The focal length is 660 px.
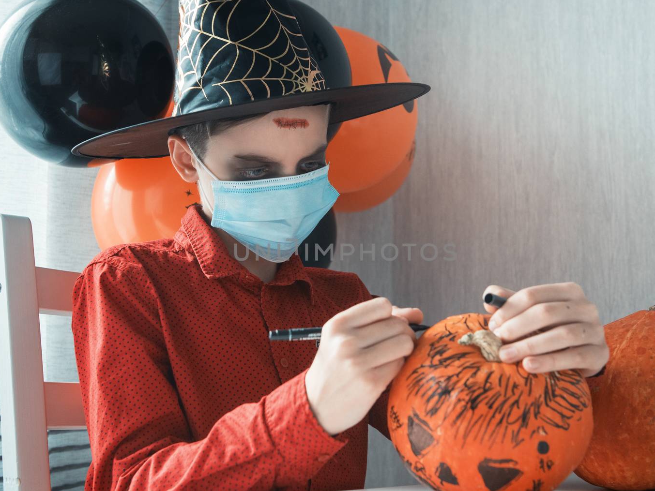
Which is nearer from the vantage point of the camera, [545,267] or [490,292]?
[490,292]

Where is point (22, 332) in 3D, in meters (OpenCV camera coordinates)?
(-0.43, 0.12, 0.95)

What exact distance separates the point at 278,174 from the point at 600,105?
0.85 metres

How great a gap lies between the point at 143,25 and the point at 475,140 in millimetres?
932

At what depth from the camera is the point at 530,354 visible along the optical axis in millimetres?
611

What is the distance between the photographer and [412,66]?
2.09 metres

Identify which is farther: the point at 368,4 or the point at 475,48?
the point at 368,4

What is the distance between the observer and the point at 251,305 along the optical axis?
111 cm

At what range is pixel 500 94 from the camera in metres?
1.78

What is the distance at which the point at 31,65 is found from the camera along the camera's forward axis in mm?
1291

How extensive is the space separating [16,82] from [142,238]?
39 cm

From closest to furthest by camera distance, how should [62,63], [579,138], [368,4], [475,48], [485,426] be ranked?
[485,426], [62,63], [579,138], [475,48], [368,4]

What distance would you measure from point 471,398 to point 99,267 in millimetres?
667

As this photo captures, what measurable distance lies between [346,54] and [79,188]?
761 mm

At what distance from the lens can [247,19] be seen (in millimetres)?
1106

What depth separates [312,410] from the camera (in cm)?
68

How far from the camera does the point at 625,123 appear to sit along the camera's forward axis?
4.80ft

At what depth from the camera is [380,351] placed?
2.11 feet

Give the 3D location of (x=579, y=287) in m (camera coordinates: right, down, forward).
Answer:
(0.27, 0.04, 0.69)

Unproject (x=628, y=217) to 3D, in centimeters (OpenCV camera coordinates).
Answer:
(66, -6, 144)

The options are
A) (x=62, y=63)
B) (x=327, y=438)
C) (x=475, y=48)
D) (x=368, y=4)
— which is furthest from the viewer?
(x=368, y=4)

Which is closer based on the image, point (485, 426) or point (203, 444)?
point (485, 426)

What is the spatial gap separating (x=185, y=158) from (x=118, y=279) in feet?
0.95
